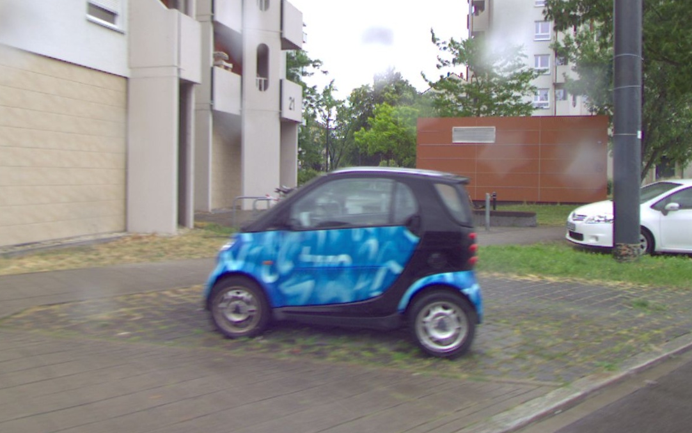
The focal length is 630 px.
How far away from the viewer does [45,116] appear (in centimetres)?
1033

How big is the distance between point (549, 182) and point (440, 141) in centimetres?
458

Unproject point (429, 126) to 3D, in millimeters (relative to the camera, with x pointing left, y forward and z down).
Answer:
(-3501, 27240, -3687)

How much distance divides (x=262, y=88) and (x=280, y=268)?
18754mm

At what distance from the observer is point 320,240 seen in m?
5.59

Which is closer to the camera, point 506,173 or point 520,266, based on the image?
point 520,266

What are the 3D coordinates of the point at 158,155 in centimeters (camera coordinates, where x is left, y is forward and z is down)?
(381, 1259, -118)

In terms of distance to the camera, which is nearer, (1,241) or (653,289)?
(653,289)

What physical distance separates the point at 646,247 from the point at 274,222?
29.5 ft

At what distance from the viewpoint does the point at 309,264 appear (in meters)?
5.61

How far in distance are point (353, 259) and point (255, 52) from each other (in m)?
19.4

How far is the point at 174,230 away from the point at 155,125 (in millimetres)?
2084

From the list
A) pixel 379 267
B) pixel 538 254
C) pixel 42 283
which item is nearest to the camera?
pixel 379 267

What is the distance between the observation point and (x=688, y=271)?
9.87 metres

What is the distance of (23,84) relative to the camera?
32.3 feet

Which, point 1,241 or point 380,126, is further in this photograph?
point 380,126

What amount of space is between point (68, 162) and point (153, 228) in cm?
233

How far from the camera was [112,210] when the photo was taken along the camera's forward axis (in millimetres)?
12366

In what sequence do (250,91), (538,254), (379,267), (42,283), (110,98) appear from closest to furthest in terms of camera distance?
(379,267) < (42,283) < (538,254) < (110,98) < (250,91)

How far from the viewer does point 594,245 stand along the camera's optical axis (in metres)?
13.4

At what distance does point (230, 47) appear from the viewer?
21658mm

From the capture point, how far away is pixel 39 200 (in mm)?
10318

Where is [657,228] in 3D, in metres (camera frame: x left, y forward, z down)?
(-5.64, 12.09, 0.18)
